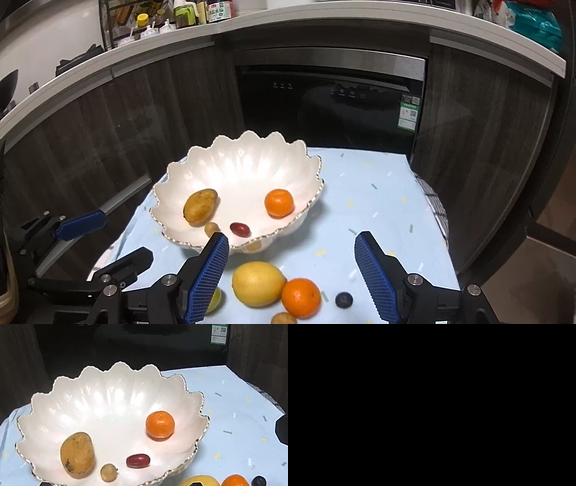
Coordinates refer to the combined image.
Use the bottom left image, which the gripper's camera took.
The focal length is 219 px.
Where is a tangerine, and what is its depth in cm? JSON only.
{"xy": [159, 425], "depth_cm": 32.0}
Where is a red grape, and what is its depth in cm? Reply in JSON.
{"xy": [138, 460], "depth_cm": 29.3}
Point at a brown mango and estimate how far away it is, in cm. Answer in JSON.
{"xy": [77, 455], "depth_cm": 28.1}
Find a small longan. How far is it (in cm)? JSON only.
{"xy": [108, 472], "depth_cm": 27.7}
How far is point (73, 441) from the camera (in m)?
0.304
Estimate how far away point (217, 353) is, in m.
0.536
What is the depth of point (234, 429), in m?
0.341
